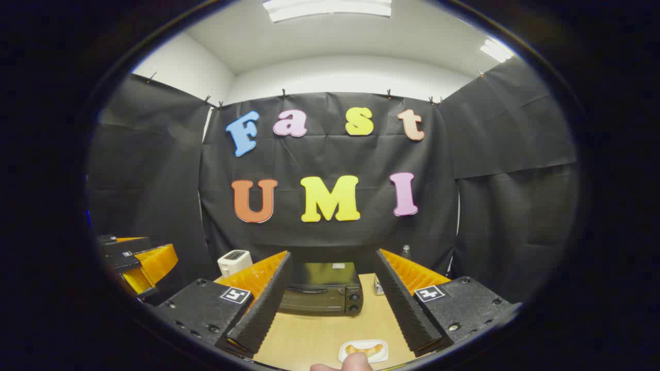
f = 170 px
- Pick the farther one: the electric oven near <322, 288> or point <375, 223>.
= point <375, 223>
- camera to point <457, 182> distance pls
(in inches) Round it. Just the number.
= 39
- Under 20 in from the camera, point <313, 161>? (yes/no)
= No
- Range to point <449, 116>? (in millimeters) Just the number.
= 982
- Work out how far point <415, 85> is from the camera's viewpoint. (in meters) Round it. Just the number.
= 1.18
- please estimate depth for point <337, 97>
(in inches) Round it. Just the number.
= 43
